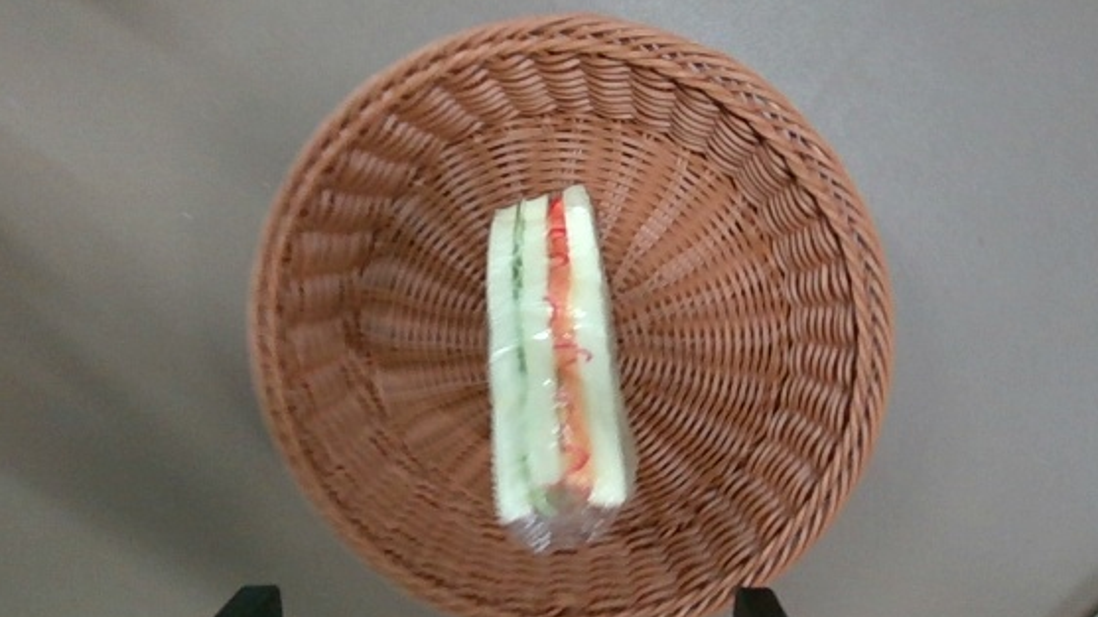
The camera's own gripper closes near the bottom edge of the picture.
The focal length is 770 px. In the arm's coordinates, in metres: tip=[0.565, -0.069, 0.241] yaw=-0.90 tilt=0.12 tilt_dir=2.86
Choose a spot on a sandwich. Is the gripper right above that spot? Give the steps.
Sandwich: at (560, 365)
Spot straight below the gripper: (572, 405)
Gap right in the picture ≈ -0.006 m
Gap up in the picture ≈ 0.014 m
Picture right, in the arm's axes = (cos(yaw), sin(yaw)) = (cos(-0.90), sin(-0.90)) = (0.622, -0.783)
Picture up, in the arm's axes = (-sin(yaw), cos(yaw)) = (0.783, 0.622)
Move = gap right * picture right + gap up * picture up = -0.006 * (0.622, -0.783) + 0.014 * (0.783, 0.622) = (0.007, 0.013) m
New position = tip + move = (0.565, -0.069) + (0.007, 0.013) = (0.572, -0.056) m
Length of the move = sqrt(0.007^2 + 0.013^2) = 0.015 m
Lined up (within 0.02 m)? 0.015 < 0.02, so yes
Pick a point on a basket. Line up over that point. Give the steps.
Basket: at (763, 265)
Spot straight below the gripper: (572, 405)
Gap right in the picture ≈ 0.085 m
Gap up in the picture ≈ 0.043 m
Picture right, in the arm's axes = (cos(yaw), sin(yaw)) = (cos(-0.90), sin(-0.90)) = (0.622, -0.783)
Picture up, in the arm's axes = (-sin(yaw), cos(yaw)) = (0.783, 0.622)
Move = gap right * picture right + gap up * picture up = 0.085 * (0.622, -0.783) + 0.043 * (0.783, 0.622) = (0.087, -0.040) m
New position = tip + move = (0.565, -0.069) + (0.087, -0.040) = (0.652, -0.109) m
Length of the move = sqrt(0.087^2 + (-0.040)^2) = 0.096 m
Lined up already (within 0.02 m)? 0.096 >= 0.02, so no
